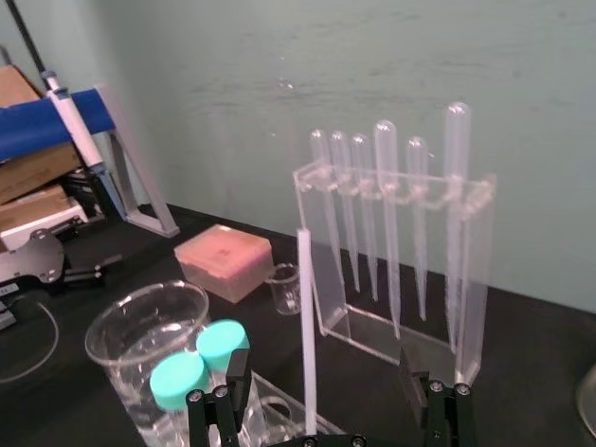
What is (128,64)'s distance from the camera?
1208mm

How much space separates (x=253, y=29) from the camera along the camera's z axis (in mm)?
819

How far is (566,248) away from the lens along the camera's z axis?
1.978 ft

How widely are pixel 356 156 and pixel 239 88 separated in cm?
72.9

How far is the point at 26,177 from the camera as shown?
5.200 ft

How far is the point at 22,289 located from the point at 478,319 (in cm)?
44.2

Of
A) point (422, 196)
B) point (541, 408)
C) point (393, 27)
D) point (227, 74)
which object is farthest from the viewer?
point (227, 74)

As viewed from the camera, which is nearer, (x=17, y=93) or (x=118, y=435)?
(x=118, y=435)

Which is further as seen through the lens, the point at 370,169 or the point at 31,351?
the point at 31,351

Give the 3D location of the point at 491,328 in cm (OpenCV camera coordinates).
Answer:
(19.8, 10.7, 37.5)

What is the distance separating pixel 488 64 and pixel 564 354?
16.88 inches

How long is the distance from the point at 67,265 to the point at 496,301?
47.2 cm

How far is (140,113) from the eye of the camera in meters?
1.294

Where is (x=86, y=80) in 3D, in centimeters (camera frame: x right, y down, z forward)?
(-81.5, -55.0, 144.7)

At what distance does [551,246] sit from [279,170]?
24.40 inches

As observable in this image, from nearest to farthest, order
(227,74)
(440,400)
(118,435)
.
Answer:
(440,400) < (118,435) < (227,74)

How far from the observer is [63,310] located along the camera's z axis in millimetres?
542

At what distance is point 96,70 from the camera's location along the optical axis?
136.5cm

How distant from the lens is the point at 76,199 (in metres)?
1.768

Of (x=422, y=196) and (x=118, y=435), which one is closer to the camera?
(x=422, y=196)

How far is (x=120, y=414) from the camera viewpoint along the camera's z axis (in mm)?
359

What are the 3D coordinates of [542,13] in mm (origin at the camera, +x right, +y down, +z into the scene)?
(327, -281, 495)

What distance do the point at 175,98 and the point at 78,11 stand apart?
513mm
